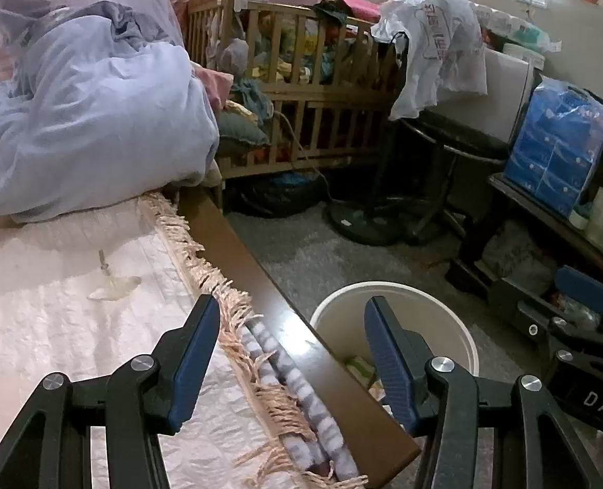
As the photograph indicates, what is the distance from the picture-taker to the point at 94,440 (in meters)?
0.182

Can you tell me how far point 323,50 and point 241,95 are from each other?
0.357 m

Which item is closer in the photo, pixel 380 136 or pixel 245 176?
pixel 245 176

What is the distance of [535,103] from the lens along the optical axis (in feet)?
2.308

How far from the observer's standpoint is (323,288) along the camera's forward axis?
40.08 inches

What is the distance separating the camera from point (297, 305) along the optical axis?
0.950 metres

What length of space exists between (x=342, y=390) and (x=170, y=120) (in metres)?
0.379

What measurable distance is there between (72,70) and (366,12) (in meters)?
1.266

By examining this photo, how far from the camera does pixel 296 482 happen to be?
0.631ft

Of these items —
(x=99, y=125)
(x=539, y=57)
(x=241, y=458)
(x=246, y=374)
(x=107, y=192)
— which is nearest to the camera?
(x=241, y=458)

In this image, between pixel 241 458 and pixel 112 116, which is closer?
pixel 241 458

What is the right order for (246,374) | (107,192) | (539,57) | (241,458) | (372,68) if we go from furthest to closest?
(372,68) → (539,57) → (107,192) → (246,374) → (241,458)

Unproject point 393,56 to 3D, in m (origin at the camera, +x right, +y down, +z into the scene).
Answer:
(0.395, -0.784, 1.129)

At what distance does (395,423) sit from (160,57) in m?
0.579

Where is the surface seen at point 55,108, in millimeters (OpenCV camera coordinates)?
(-323, -175, 297)

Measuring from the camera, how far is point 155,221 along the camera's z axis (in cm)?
39.6

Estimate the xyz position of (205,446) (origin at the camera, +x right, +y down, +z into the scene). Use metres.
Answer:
(-0.073, 0.160, 0.206)

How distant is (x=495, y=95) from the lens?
91.9 centimetres

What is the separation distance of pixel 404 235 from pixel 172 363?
1.286 meters

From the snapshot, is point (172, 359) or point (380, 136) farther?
point (380, 136)

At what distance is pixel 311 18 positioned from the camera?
2.876 feet

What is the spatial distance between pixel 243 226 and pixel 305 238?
9.59 inches

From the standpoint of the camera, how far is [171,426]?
0.212 ft
